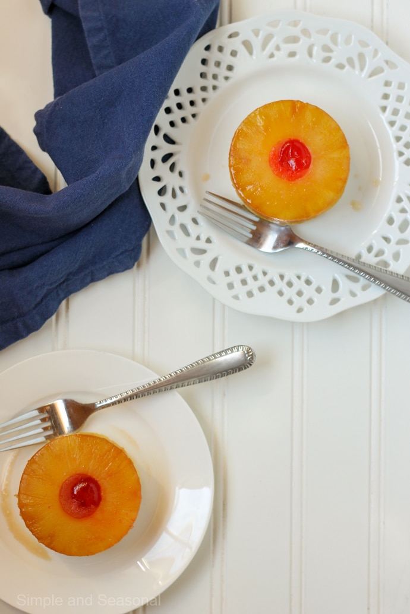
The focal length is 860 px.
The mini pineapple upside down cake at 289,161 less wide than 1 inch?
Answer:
No.
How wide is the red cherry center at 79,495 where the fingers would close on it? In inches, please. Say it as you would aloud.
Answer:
One inch.
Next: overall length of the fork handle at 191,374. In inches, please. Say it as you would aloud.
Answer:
Four inches.
